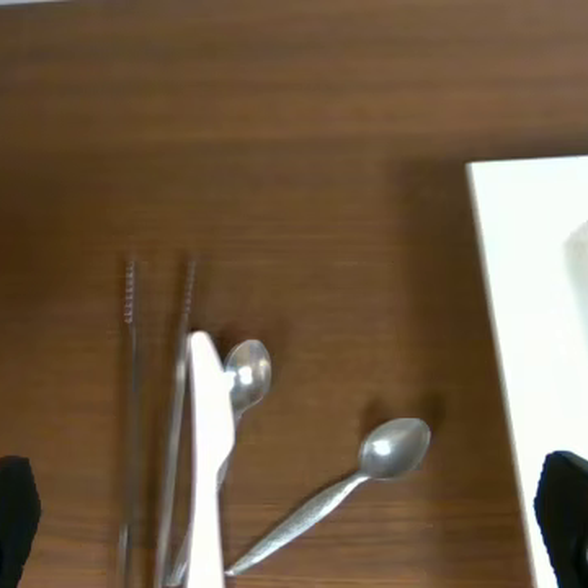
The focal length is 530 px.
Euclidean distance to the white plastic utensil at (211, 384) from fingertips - 226 millimetres
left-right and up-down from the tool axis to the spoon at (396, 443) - right: 58 millimetres, then down: 126 millimetres
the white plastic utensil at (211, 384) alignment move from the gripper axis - left: 46 millimetres, then down: 114 millimetres
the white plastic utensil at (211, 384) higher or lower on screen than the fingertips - higher
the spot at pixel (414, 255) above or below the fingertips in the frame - above
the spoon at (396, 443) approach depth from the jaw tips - 152 millimetres
